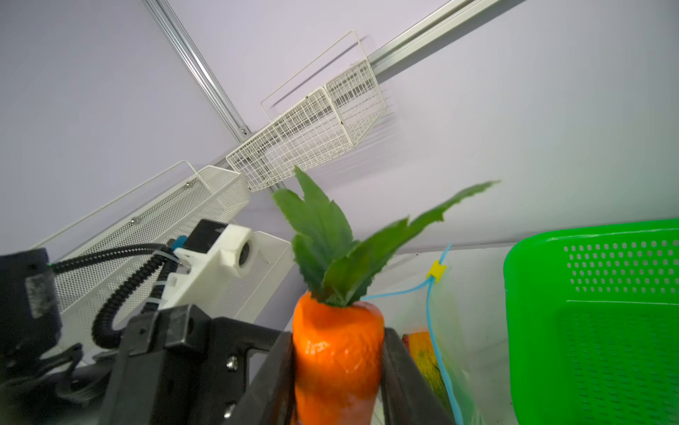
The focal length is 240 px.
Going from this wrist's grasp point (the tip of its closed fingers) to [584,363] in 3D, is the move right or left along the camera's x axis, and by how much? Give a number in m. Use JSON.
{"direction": "right", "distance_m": 0.296}

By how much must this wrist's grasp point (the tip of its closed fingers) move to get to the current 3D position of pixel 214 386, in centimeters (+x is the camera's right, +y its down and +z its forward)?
(-6.3, 3.9, 3.1)

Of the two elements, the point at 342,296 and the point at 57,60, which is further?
the point at 57,60

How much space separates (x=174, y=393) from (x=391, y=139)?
45.9cm

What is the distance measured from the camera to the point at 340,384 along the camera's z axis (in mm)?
73

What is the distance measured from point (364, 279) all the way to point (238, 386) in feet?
0.346

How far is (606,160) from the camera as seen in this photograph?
0.343 meters

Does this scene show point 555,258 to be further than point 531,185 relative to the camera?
No

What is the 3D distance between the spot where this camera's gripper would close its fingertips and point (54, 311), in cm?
16.6

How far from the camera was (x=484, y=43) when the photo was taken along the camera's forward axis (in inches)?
13.08

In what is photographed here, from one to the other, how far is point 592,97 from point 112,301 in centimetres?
55.5

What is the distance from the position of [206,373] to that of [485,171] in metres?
0.473

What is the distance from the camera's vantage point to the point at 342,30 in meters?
0.397

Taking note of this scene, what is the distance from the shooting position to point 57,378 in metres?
0.122

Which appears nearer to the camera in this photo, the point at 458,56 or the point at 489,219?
the point at 458,56

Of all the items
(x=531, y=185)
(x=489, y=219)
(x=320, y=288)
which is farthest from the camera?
(x=489, y=219)

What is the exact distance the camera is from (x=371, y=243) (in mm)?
81

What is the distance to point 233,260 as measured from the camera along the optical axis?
0.179 meters

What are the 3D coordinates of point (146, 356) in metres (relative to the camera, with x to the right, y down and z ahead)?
(-0.086, 0.064, 0.108)

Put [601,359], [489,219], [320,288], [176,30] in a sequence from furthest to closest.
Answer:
[176,30] > [489,219] > [601,359] > [320,288]

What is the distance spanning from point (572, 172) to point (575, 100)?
0.105 m

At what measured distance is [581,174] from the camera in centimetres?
36.5

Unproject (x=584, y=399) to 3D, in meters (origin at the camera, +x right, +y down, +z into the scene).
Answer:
(0.272, 0.198, 0.259)

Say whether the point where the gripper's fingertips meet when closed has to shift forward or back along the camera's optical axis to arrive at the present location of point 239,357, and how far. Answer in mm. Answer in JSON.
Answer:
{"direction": "forward", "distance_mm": 45}

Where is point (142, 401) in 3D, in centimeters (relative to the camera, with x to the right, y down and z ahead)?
(-8.0, 7.6, 9.9)

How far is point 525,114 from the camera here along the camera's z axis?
0.356m
